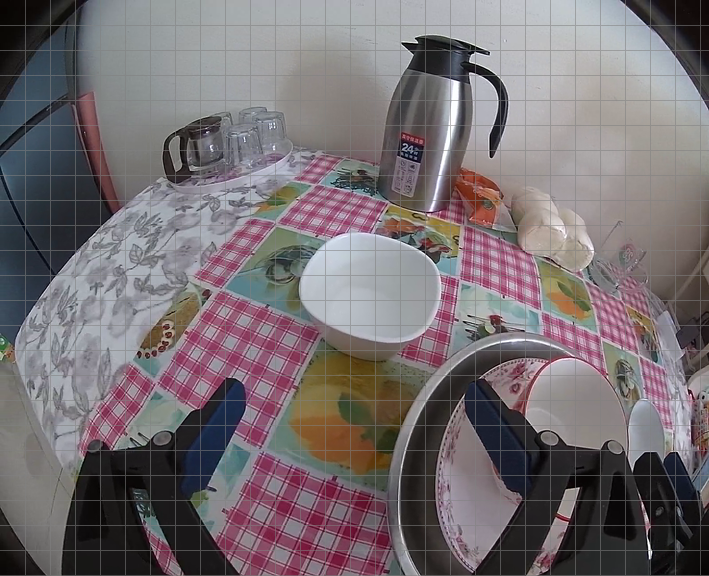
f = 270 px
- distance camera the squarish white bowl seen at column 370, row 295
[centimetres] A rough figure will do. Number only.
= 28
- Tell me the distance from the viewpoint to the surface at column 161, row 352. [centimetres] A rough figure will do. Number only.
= 22
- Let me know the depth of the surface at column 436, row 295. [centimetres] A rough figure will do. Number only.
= 21
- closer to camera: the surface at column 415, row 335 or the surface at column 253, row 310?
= surface at column 415, row 335
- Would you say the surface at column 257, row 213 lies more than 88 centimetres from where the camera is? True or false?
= False.
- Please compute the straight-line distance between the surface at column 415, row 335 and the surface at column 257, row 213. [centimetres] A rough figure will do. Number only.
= 29
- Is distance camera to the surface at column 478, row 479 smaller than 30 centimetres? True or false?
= True.
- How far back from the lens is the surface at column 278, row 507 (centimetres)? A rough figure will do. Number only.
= 16
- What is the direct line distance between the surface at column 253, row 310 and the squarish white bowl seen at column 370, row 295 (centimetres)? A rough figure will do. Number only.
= 12
